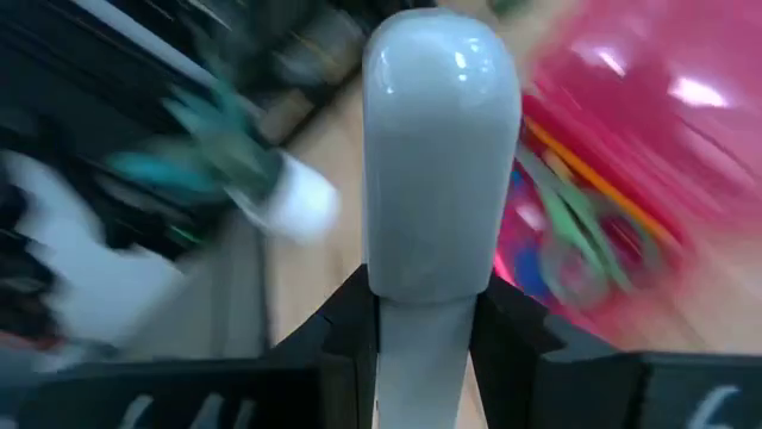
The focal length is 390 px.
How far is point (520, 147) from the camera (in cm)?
34.6
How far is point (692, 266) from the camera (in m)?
0.233
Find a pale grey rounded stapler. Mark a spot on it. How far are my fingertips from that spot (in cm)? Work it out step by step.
Where the fingertips would meet: at (425, 280), depth ≈ 10.9 cm
Pale grey rounded stapler: at (439, 156), depth ≈ 6.8 cm
Ahead = object depth - fingertip depth = 6.8 - 10.9 = -4.1 cm
Right of the fingertips ≈ -0.1 cm
Down from the fingertips ≈ -2.9 cm
Straight-line distance = √(ahead² + right² + down²) = √((-4.1)² + (-0.1)² + (-2.9)²) = 5.0 cm
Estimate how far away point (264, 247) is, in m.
0.578
